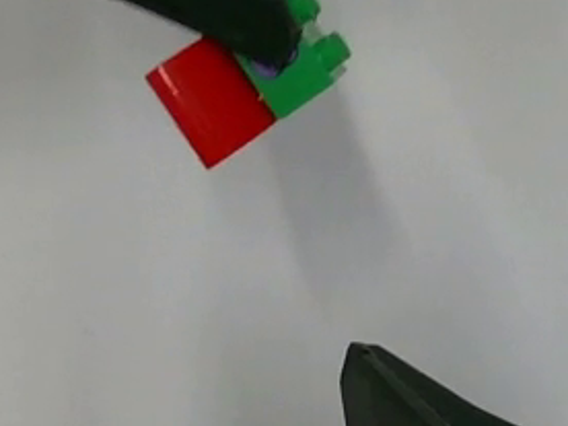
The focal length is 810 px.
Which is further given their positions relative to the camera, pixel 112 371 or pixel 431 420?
pixel 112 371

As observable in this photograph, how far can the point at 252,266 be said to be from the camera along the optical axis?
43.5 centimetres

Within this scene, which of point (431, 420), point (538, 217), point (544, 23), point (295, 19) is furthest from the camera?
point (544, 23)

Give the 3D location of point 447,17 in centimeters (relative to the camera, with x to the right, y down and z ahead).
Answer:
(9.2, -11.2, 48.6)

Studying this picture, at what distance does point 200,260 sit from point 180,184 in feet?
0.178

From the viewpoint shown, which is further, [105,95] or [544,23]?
[105,95]

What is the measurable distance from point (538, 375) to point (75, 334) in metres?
0.238

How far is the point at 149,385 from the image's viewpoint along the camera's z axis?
0.414 meters

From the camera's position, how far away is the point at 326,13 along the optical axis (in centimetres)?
51.2

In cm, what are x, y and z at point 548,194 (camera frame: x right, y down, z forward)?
(12.7, -0.8, 41.5)

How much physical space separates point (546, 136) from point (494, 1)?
0.098 m

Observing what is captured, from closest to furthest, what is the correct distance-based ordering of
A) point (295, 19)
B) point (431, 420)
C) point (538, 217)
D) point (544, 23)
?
point (431, 420)
point (295, 19)
point (538, 217)
point (544, 23)

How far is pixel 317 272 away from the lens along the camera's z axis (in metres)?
0.424

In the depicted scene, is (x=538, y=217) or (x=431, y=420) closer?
(x=431, y=420)

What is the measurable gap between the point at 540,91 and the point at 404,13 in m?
0.097

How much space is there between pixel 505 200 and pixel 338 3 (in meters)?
0.173

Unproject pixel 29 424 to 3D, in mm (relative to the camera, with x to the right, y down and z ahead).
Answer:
(-137, 115, 419)

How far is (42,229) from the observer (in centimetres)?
48.4

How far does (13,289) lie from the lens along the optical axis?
1.530 ft

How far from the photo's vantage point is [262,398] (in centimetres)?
39.6

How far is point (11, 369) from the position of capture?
0.439 m

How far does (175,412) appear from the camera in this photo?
1.323ft

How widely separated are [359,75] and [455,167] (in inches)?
3.38
